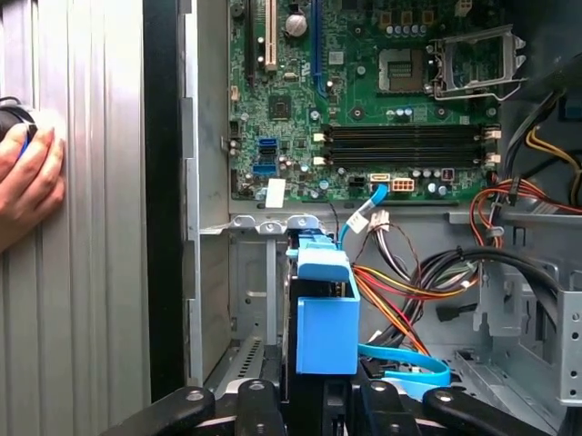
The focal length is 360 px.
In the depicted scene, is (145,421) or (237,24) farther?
(237,24)

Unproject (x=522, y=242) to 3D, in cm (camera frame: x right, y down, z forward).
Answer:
(21.2, 1.8, 32.6)

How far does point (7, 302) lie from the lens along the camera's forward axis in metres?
0.39

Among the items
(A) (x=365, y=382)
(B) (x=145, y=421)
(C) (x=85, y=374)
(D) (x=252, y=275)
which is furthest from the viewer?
(C) (x=85, y=374)

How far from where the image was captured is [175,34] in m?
0.18

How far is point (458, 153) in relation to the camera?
0.32m

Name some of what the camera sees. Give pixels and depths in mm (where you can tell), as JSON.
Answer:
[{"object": "motherboard", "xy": [364, 92], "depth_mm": 331}, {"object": "flat blue data cable", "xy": [439, 371]}]

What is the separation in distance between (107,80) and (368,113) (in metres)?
0.27

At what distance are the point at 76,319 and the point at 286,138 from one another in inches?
11.69

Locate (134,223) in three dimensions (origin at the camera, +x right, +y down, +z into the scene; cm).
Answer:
(-16.5, 0.1, 37.6)

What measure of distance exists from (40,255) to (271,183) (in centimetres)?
28.7

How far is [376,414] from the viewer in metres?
0.09

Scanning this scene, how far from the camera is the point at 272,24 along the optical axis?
0.33 metres

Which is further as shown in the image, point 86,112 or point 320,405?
point 86,112

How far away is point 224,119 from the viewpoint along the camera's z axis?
1.097ft

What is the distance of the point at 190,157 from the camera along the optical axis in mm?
192

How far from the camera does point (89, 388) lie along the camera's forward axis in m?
0.39

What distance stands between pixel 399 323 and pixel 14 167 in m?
0.38
